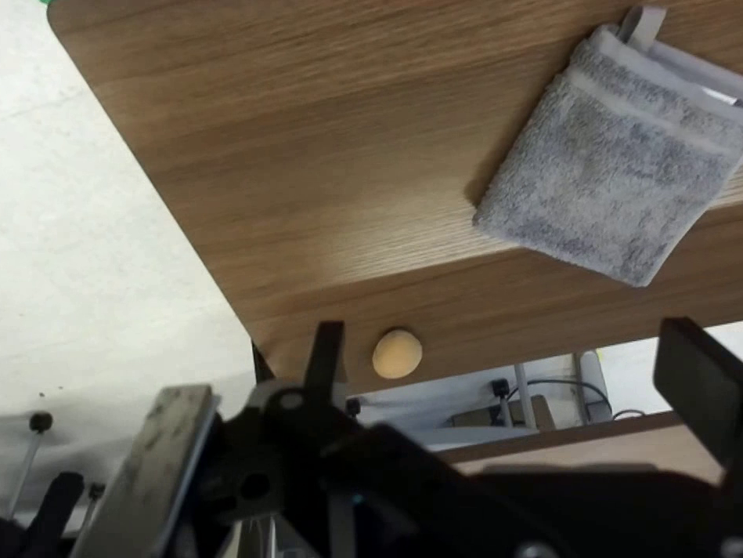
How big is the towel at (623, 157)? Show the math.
Actual size ≈ 17.6 cm
Endpoints: (553, 256), (695, 58)
Size in the image = √((695 − 553)² + (256 − 58)²) = 244 px
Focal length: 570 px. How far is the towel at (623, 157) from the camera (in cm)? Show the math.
Distance from the camera = focal length × actual size ÷ size in the image = 570 × 17.6 ÷ 244 = 41.1 cm
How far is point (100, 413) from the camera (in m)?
1.83
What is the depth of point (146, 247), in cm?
136.4
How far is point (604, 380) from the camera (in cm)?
177.0
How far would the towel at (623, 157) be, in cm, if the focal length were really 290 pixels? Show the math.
Distance from the camera = focal length × actual size ÷ size in the image = 290 × 17.6 ÷ 244 = 20.9 cm
